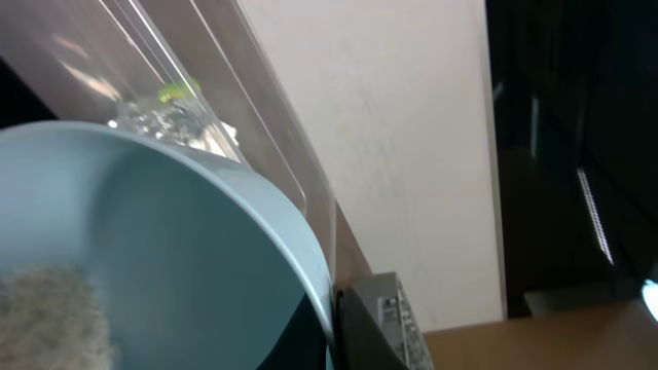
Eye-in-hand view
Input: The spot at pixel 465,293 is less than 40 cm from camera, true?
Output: no
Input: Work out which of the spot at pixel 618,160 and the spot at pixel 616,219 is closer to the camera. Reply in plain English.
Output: The spot at pixel 618,160, I think.
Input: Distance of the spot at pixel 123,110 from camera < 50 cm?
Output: yes
